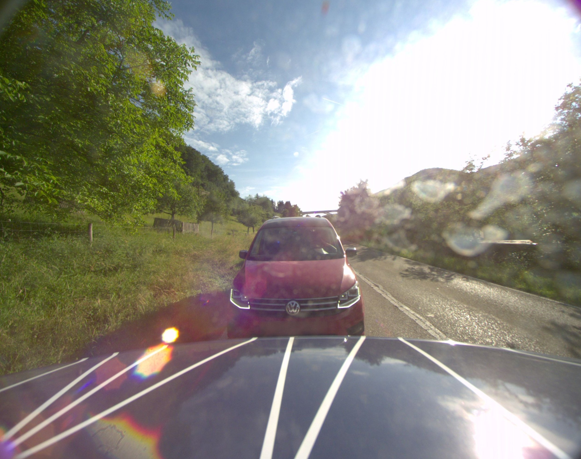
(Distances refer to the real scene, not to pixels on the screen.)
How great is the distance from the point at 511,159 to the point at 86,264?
13.9 metres

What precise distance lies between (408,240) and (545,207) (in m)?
9.23

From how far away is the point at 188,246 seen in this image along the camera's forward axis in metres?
9.36

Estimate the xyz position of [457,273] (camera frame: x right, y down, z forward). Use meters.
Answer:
(5.42, 1.43, 6.78)

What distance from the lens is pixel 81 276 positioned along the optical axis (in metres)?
5.07

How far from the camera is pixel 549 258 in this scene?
5.59 m

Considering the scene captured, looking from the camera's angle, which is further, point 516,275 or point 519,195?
point 519,195

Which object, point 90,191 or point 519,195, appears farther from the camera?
point 519,195

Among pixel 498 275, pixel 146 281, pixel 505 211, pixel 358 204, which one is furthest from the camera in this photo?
pixel 358 204

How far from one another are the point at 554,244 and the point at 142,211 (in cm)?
1443

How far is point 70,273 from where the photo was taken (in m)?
4.72

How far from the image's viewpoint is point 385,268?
814 centimetres

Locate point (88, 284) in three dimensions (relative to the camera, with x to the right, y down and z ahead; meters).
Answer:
(-4.53, 1.23, 4.76)

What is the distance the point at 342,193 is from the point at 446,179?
47.0 ft

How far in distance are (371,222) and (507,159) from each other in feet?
59.5

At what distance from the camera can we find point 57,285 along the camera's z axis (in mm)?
4298

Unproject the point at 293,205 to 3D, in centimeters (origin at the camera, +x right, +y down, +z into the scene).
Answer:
(90, -762, 6774)

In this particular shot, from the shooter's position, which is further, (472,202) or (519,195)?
(472,202)

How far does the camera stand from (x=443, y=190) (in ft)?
57.8

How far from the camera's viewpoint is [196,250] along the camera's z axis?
992cm

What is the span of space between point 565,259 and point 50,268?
13101mm

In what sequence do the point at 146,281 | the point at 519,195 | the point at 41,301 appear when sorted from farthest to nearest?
the point at 519,195, the point at 146,281, the point at 41,301

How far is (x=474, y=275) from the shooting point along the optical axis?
6.30m
